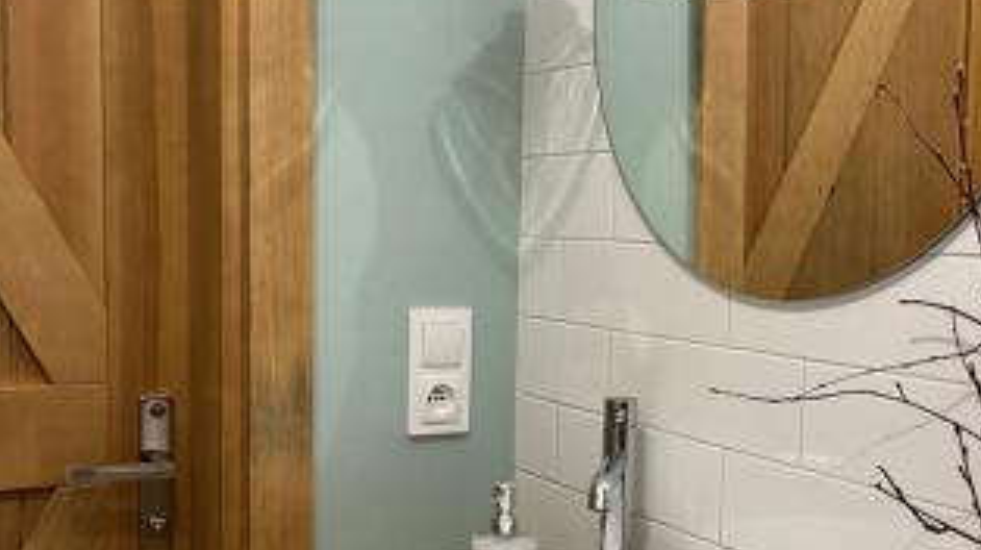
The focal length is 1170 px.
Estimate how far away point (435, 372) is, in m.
1.463
